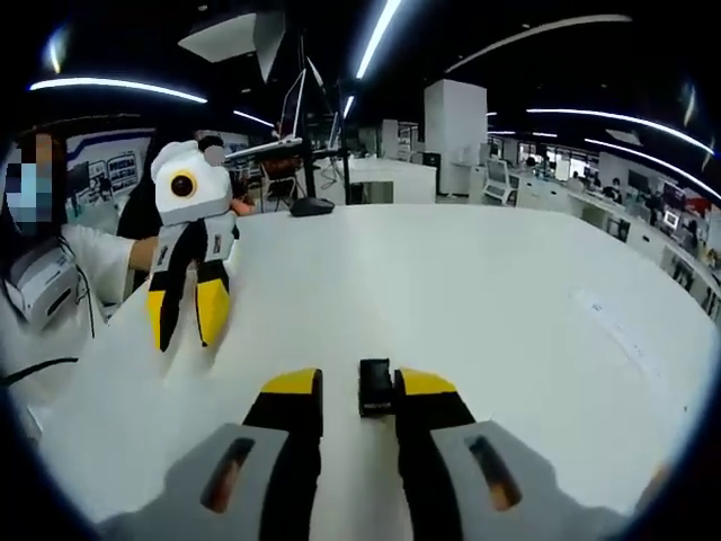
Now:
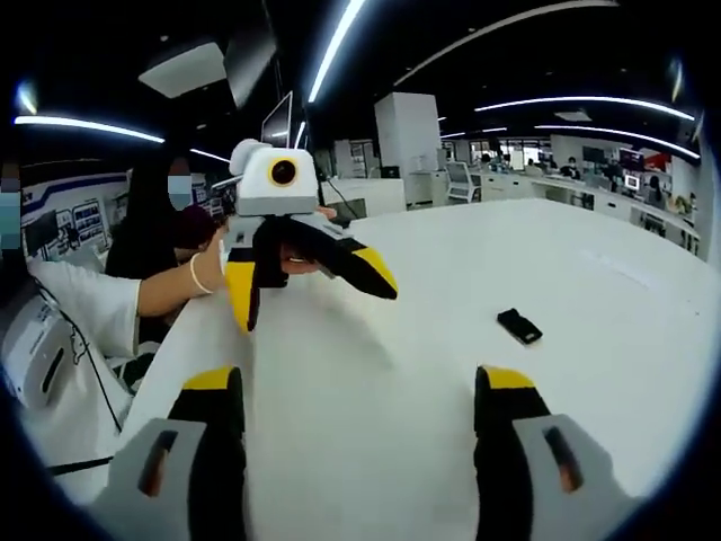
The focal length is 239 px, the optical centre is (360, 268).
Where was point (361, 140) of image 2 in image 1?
[408, 122]
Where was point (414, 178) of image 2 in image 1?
[453, 169]
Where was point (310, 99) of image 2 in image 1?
[358, 75]
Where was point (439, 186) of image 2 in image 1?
[477, 181]
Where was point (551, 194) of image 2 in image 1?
[588, 212]
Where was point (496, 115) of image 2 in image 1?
[547, 120]
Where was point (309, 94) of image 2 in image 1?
[357, 70]
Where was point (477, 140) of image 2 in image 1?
[525, 142]
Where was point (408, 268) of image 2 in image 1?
[331, 271]
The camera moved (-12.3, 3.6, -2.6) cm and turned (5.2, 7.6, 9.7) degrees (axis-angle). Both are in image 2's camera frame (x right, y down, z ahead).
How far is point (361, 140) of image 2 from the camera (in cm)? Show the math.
In image 1: (408, 122)
Lens distortion: too large to triangulate
Depth ≈ 510.3 cm
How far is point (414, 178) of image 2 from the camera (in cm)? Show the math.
In image 1: (453, 169)
Lens distortion: too large to triangulate
Depth ≈ 446.0 cm
